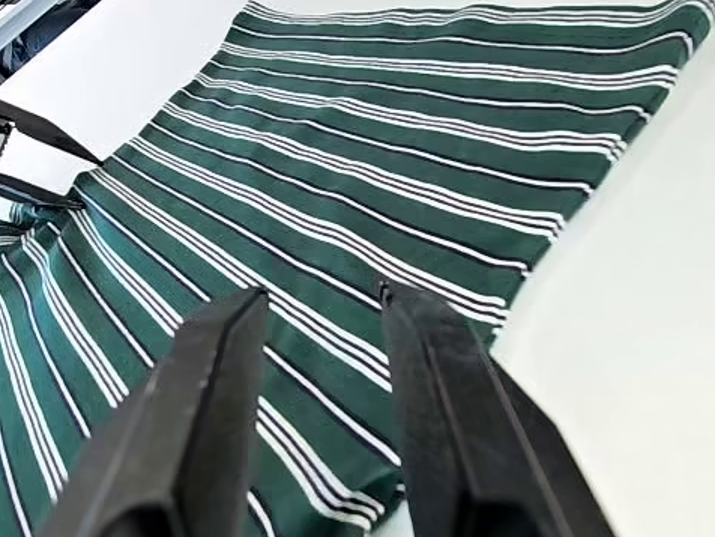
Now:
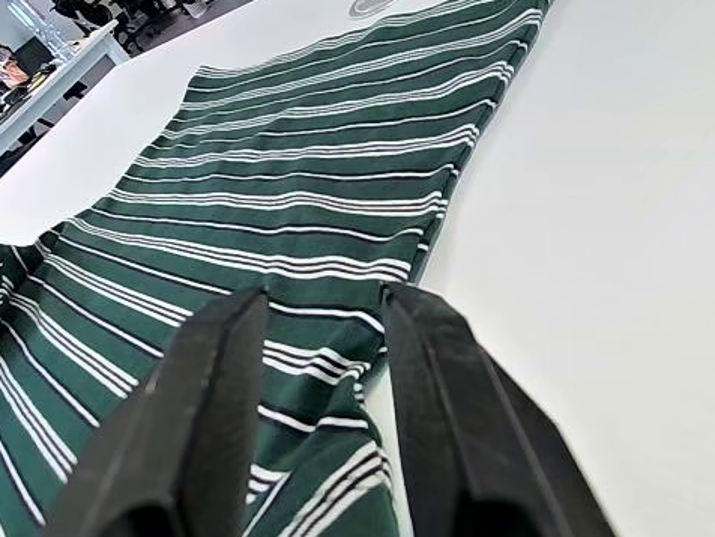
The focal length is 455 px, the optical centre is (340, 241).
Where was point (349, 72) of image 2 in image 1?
[420, 69]
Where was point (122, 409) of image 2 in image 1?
on the gripper
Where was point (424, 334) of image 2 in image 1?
on the gripper
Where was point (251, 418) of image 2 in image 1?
on the gripper
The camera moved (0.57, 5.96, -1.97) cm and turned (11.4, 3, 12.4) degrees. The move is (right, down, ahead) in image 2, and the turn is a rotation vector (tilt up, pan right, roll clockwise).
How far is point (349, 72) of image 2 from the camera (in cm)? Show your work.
In image 1: (420, 69)
Lens distortion: small
Without the rotation = (420, 69) rotated by (-11.4, -3, -12.4) degrees = (365, 157)
Shift in y = 157 - 72 = 85 px
Pixels from centre = 157 - 241 = -84 px
Depth = (focal length * move down - pixels from centre * move ahead) / shift = (455 * 5.96 - (-84) * (-1.97)) / 85 = (2711.8 - 165.48) / 85 = 2546.32 / 85 = 30.0 cm
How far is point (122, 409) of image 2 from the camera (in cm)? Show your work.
In image 1: it moves with the camera, so can't triangulate
Estimated depth ~ 6.6 cm
